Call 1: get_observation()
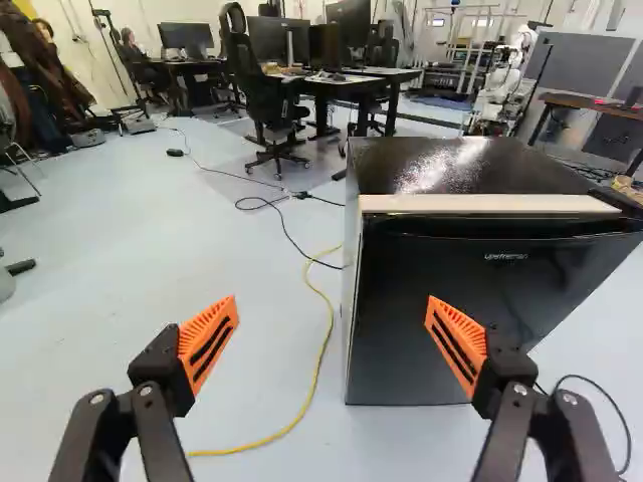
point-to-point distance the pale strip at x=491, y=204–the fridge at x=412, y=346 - 37.3 cm.
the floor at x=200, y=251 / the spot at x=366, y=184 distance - 137.6 cm.
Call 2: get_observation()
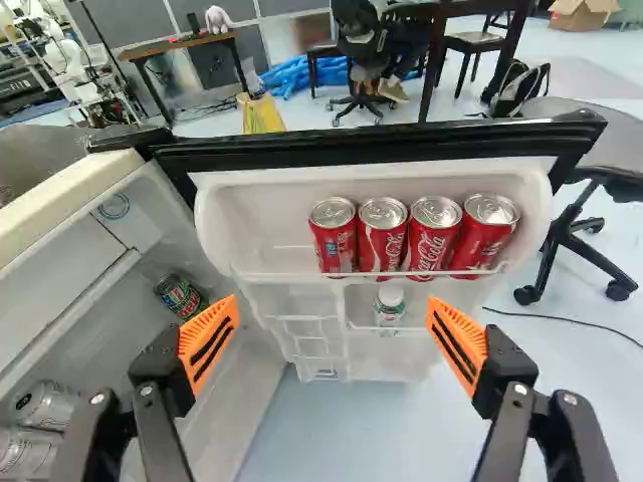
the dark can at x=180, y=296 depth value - 48.8 cm.
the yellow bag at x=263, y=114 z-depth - 189.8 cm.
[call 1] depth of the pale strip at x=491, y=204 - 38.9 cm.
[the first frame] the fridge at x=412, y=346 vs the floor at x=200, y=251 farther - The floor.
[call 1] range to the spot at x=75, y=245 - 155.7 cm.
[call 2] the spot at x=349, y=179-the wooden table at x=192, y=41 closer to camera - The spot at x=349, y=179.
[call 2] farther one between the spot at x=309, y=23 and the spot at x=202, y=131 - The spot at x=309, y=23.
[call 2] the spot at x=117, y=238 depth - 34.8 cm.
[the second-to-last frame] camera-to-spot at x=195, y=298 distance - 121.4 cm.
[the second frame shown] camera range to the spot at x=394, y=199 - 28.0 cm.
